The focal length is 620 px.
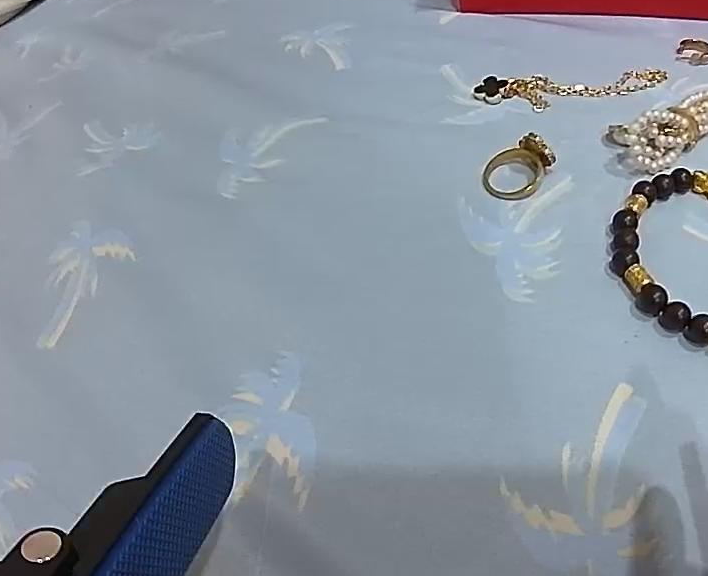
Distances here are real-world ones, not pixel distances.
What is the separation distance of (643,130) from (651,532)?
134mm

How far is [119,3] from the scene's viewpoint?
39.2 centimetres

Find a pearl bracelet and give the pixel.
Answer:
(674,126)

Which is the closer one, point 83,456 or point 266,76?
point 83,456

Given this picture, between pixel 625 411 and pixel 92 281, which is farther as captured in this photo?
pixel 92 281

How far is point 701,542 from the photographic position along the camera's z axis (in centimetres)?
11.1

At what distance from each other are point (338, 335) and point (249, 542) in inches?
2.45

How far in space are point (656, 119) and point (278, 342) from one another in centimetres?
14.2

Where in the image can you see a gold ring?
(514, 171)

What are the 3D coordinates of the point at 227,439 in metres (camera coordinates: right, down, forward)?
(-0.026, 0.030, 0.118)

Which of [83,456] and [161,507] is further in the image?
[83,456]

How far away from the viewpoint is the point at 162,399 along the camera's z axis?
0.547ft

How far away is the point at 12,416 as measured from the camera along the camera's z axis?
0.564 feet

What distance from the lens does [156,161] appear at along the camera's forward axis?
9.58 inches

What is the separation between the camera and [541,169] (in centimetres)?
19.2

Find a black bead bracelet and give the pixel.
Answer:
[699,261]

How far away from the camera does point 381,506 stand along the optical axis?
136mm

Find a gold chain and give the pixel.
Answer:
(574, 86)

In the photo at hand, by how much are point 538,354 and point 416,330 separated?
0.110 feet

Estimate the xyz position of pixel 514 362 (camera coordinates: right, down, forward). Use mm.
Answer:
(41, 19, 153)

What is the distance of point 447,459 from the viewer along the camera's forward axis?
14.0 cm
